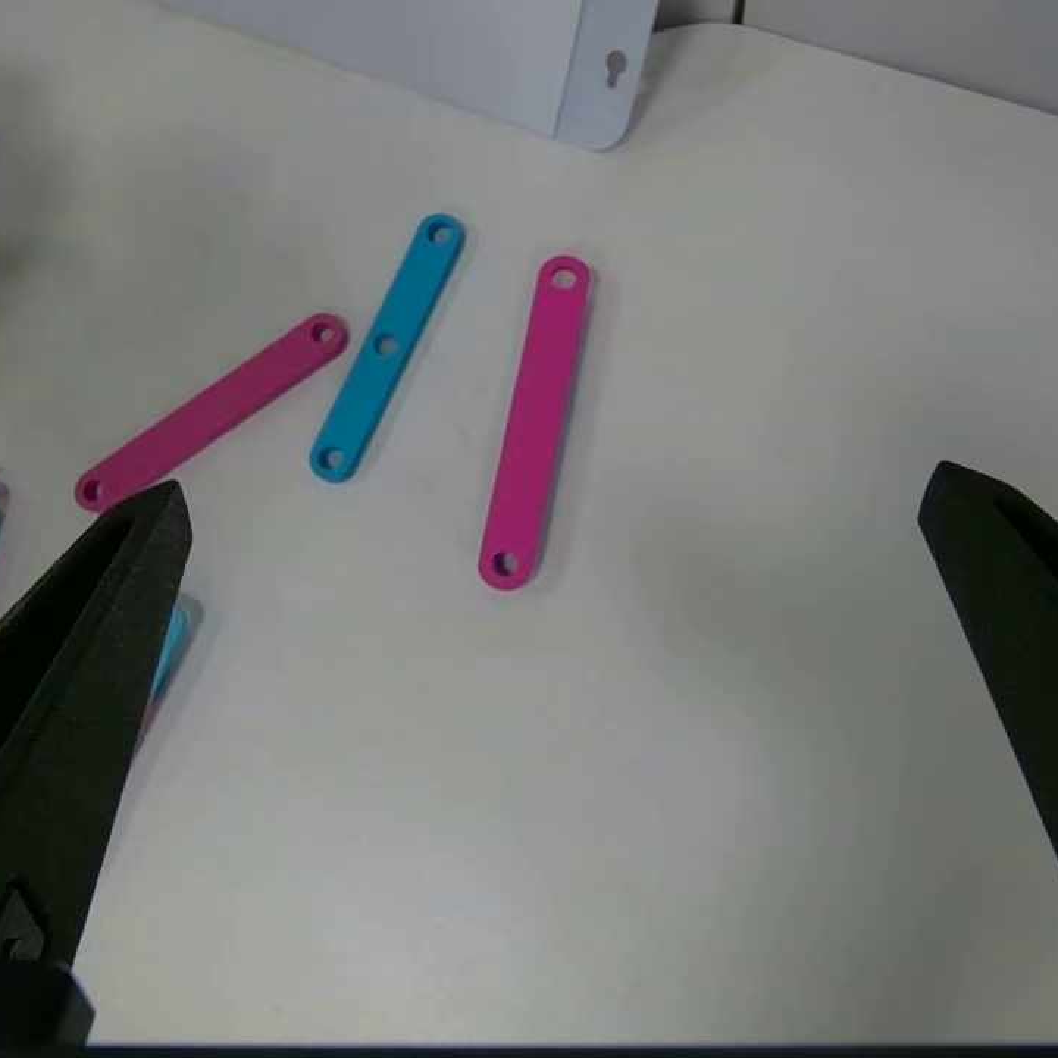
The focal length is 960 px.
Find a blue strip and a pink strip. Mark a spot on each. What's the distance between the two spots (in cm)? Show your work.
Blue strip: pixel (426, 266), depth ≈ 38.6 cm
Pink strip: pixel (218, 409), depth ≈ 38.8 cm
Difference in the image plane ≈ 10.2 cm
Depth difference = 38.8 − 38.6 = 0.2 cm
Straight-line distance = √(difference in the image plane² + depth difference²) = √(10.2² + 0.2²) = 10.2 cm
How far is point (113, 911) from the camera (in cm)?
35.6
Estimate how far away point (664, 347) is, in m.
0.372
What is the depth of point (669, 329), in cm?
37.3
